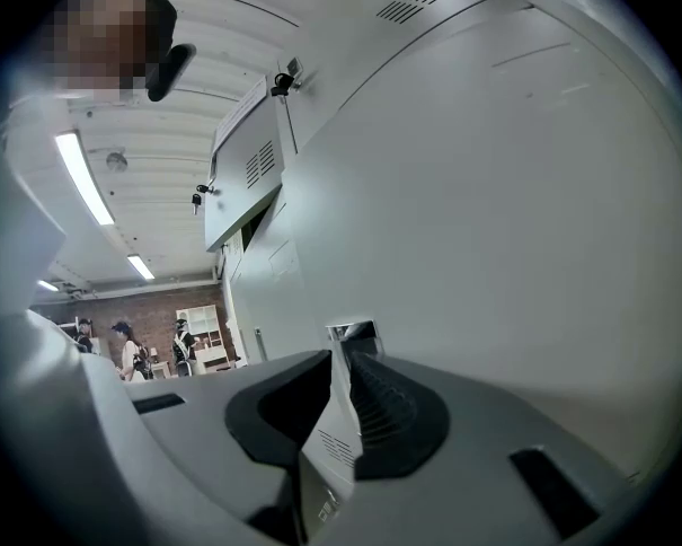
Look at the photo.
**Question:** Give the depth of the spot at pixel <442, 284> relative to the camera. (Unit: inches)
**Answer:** 3 in.

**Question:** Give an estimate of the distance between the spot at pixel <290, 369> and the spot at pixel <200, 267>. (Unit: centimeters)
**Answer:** 519 cm.

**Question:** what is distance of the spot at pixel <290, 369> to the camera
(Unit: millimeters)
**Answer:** 77 mm.

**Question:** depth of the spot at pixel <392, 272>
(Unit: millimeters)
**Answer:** 113 mm.

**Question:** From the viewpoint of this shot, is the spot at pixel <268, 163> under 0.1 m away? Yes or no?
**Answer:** No.

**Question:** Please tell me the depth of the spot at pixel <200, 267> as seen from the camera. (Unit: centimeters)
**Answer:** 375 cm.

